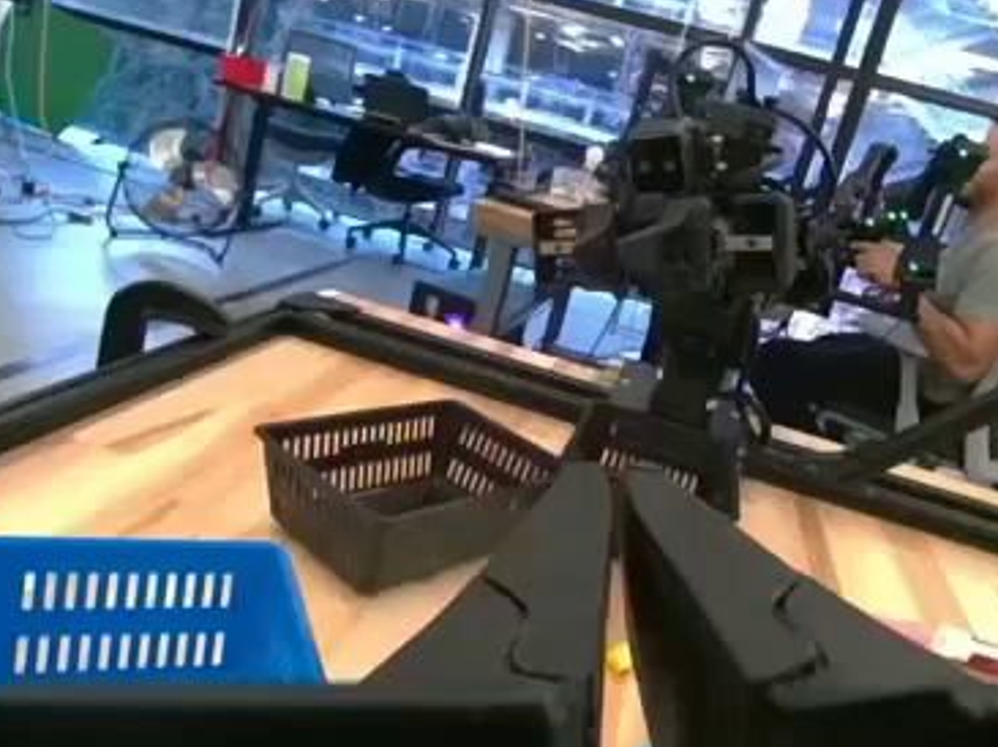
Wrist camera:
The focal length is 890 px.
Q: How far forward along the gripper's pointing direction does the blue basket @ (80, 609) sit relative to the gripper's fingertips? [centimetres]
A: 17.2
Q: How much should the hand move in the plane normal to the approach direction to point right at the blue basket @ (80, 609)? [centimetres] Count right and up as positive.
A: -17.7, -14.1
